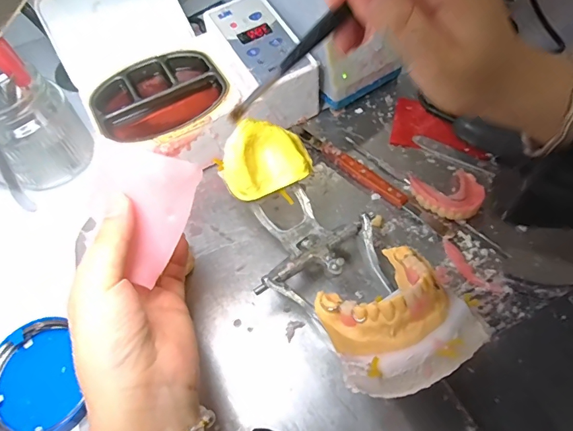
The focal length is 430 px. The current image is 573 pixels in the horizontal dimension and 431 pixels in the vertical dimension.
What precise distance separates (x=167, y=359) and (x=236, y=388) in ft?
0.29

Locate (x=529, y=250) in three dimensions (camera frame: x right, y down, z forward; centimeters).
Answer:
(18.4, 2.7, 32.5)

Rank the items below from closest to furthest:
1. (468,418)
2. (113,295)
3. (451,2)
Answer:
(451,2) → (113,295) → (468,418)

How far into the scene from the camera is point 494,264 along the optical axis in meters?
0.32

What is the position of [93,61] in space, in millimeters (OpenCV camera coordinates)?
(-183, -145, 405)

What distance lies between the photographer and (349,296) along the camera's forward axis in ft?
1.02

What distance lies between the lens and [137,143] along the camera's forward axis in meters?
0.33

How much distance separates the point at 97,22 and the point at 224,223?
0.781ft

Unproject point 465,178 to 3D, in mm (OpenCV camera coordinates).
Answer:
(147, -31, 352)

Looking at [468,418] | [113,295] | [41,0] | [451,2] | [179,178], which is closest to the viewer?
[451,2]

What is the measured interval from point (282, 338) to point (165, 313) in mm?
91

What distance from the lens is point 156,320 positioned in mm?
240

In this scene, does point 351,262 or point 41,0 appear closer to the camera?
point 351,262

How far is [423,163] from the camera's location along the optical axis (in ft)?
1.22

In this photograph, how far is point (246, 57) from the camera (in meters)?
0.37

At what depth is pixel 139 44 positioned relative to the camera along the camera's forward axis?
41.8 centimetres

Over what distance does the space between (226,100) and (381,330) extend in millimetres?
228

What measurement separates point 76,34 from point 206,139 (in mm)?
177

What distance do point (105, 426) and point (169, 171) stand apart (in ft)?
0.42

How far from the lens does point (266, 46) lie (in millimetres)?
372

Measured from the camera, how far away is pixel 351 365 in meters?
0.23

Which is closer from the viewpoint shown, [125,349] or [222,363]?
[125,349]

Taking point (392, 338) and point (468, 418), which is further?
point (468, 418)
